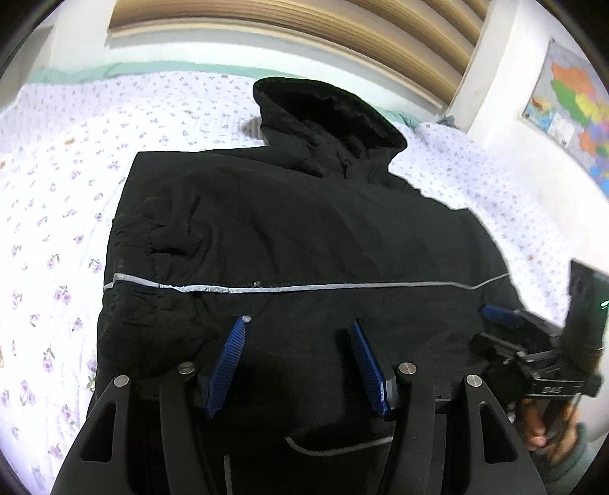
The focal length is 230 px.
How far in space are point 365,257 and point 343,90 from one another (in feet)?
1.042

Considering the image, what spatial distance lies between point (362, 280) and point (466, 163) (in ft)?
2.627

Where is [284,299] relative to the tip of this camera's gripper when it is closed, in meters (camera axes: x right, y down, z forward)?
(-0.009, -0.012, 0.007)

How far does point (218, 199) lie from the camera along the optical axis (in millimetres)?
150

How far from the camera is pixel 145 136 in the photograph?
255 millimetres

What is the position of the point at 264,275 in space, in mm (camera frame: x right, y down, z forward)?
(-21, 9, 141)

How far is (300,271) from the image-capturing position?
0.487 feet

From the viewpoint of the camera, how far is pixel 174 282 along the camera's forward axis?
121 mm

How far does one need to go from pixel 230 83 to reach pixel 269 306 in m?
0.633

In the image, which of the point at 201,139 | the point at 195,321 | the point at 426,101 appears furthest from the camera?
the point at 426,101

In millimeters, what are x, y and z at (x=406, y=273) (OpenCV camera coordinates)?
(85, 10, 175)

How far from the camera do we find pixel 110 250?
0.111 metres

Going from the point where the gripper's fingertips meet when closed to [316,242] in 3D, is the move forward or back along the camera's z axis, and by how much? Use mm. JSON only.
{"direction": "forward", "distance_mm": 28}

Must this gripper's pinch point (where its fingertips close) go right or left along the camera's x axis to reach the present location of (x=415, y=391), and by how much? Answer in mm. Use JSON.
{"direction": "right", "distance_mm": 37}

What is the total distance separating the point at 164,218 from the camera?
0.132m

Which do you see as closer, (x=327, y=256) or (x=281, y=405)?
(x=281, y=405)

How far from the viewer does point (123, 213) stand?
0.127 m

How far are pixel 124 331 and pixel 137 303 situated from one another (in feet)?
0.060

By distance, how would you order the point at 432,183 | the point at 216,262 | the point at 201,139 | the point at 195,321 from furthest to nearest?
the point at 432,183
the point at 201,139
the point at 216,262
the point at 195,321

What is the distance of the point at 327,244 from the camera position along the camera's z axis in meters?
0.161

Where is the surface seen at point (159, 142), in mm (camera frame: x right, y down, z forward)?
(-196, -165, 256)

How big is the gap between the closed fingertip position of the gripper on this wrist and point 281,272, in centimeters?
3.3

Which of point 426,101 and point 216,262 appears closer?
point 216,262

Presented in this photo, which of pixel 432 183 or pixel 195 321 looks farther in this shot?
pixel 432 183

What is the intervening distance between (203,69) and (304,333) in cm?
76.7

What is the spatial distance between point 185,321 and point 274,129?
298 millimetres

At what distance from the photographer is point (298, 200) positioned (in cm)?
16.5
